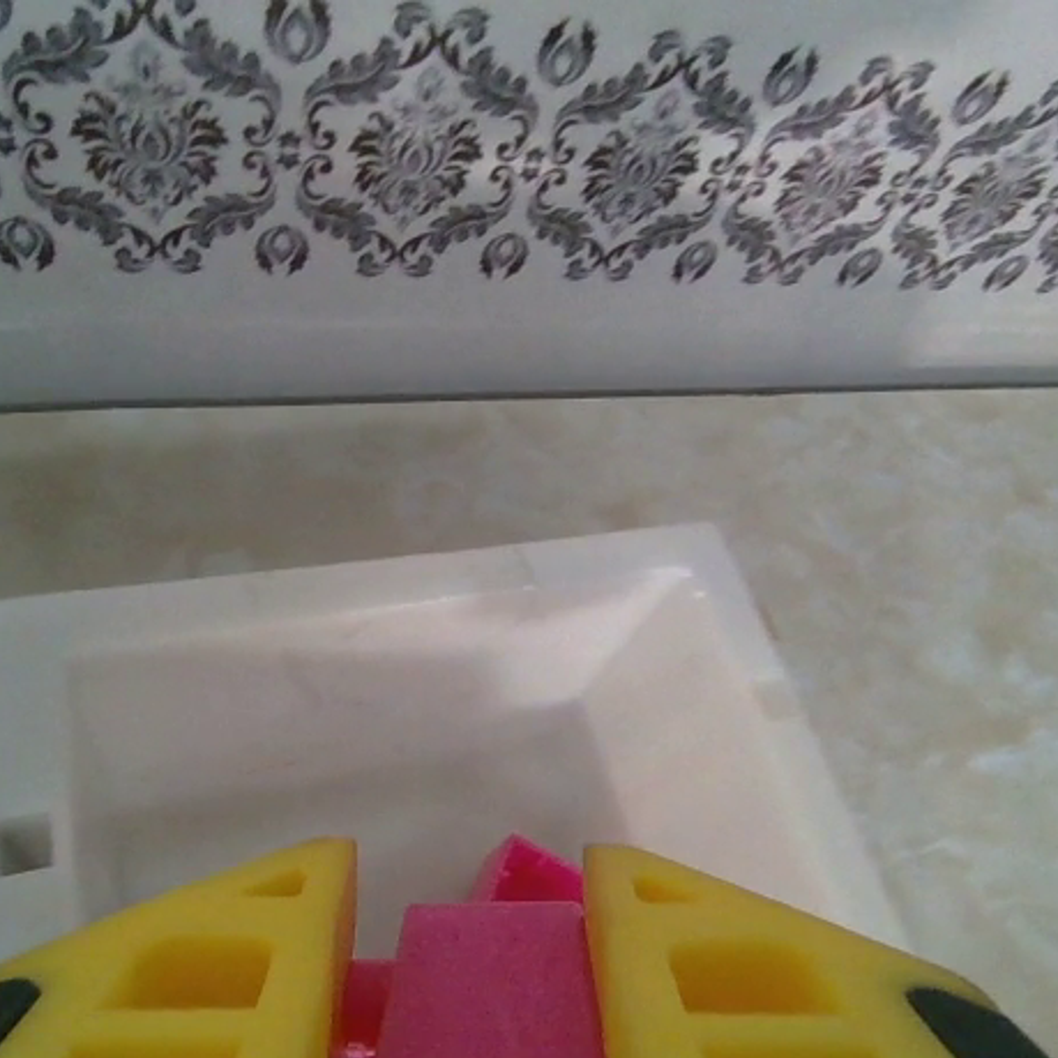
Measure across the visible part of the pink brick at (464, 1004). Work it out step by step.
Actual size ≈ 1.7 cm
Edges: (388, 1004), (595, 1004)
Apparent size = 595 - 388 = 207 px
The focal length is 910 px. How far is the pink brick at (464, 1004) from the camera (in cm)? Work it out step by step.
Depth = focal length * actual size / apparent size = 910 * 1.7 / 207 = 7.5 cm
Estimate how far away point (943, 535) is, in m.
0.29
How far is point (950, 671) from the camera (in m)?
0.26
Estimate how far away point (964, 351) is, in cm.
32.9
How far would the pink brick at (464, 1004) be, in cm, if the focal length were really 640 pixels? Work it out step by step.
Depth = focal length * actual size / apparent size = 640 * 1.7 / 207 = 5.3 cm
